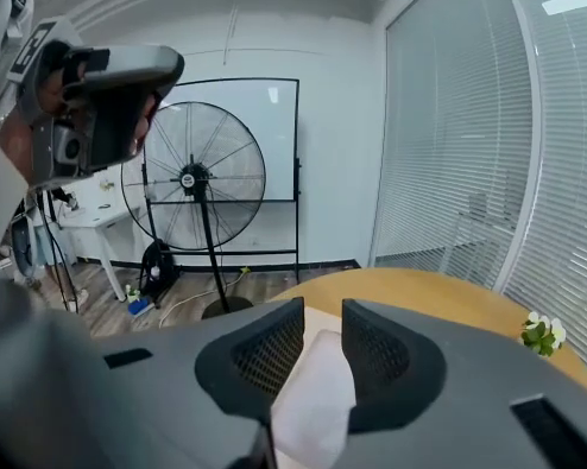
what is distance of the point at (193, 94) to the camera
Reply in plain English.
Estimated at 1098 millimetres.
In terms of distance to the camera, which is greater: the point at (392, 273) or the point at (235, 163)? Reply in plain English.
Looks like the point at (235, 163).
Say whether the point at (466, 226) sits closer to the lens than the point at (462, 298) does.
No
distance camera the point at (297, 162)
Reply in plain English.
The camera is 1354 millimetres from the point at (297, 162).
Is the separation between the point at (288, 211) and the camera under 810 millimetres?
No
So how far is the point at (466, 226) from the point at (392, 273)? Reply in plain English.
Roughly 474 millimetres.
